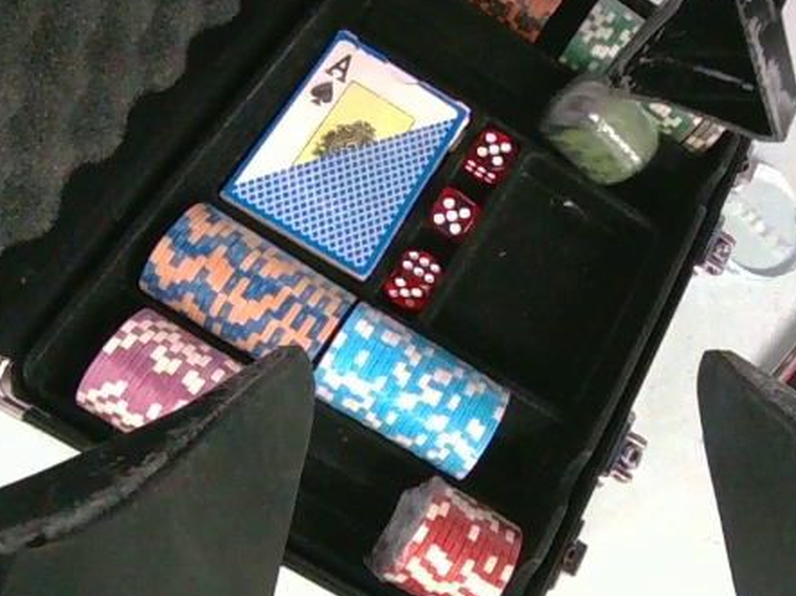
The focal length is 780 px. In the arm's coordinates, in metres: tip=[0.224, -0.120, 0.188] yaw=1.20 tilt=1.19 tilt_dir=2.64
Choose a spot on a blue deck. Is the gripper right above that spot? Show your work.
Blue deck: at (346, 153)
Going straight down, the gripper lands at: (381, 434)
Gap right in the image ~ -0.017 m
Gap up in the image ~ 0.113 m
Image right, in the arm's axes = (cos(yaw), sin(yaw)) = (cos(1.20), sin(1.20)) = (0.362, 0.932)
Image up, in the arm's axes = (-sin(yaw), cos(yaw)) = (-0.932, 0.362)
Move = gap right * image right + gap up * image up = -0.017 * (0.362, 0.932) + 0.113 * (-0.932, 0.362) = (-0.111, 0.025) m
Goal = tip + move = (0.224, -0.120) + (-0.111, 0.025) = (0.113, -0.095) m
Distance to move = sqrt((-0.111)**2 + 0.025**2) = 0.114 m
Lined up (within 0.02 m)? 0.114 >= 0.02, so no
